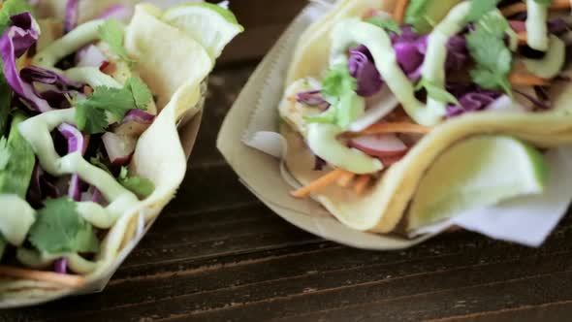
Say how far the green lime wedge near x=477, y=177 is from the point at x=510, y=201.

1.4 cm

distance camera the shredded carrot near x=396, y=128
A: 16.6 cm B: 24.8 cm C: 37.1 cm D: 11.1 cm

C

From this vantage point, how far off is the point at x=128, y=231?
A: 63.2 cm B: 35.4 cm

B

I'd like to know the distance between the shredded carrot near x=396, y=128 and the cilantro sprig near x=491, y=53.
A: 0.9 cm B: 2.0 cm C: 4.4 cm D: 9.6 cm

C

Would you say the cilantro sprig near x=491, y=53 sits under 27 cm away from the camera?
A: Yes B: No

B

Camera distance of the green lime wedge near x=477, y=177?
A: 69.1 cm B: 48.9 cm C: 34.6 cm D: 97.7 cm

C

